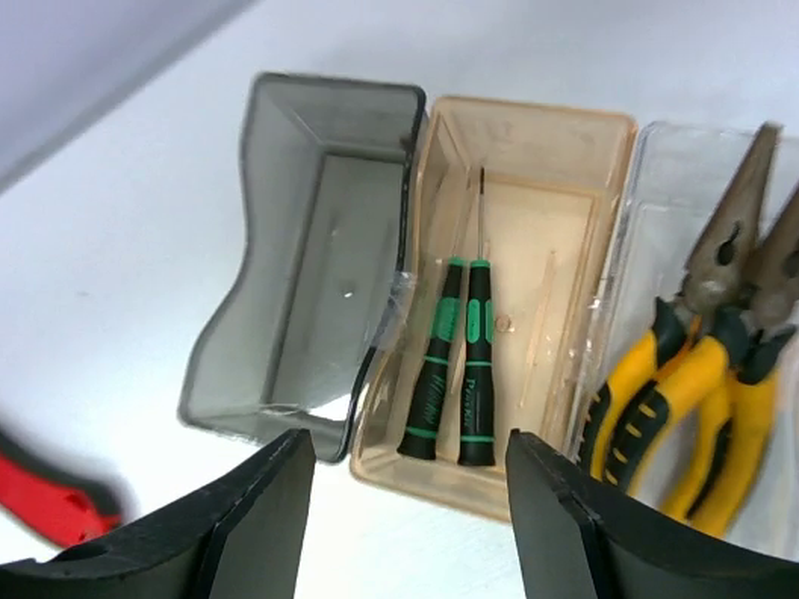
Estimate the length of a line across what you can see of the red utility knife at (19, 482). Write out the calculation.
Real span ≈ 3.4 cm
Endpoints: (6, 508), (35, 454)
Apparent span = sqrt((35 - 6)^2 + (508 - 454)^2) = 61 px
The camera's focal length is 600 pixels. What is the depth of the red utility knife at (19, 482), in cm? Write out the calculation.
Distance from the camera = focal length * real span / apparent span = 600 * 3.4 / 61 = 33.4 cm
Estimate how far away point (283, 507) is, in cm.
11.8
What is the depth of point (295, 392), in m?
0.315
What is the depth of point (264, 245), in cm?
29.0
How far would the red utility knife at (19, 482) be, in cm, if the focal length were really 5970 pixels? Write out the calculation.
Distance from the camera = focal length * real span / apparent span = 5970 * 3.4 / 61 = 332.8 cm
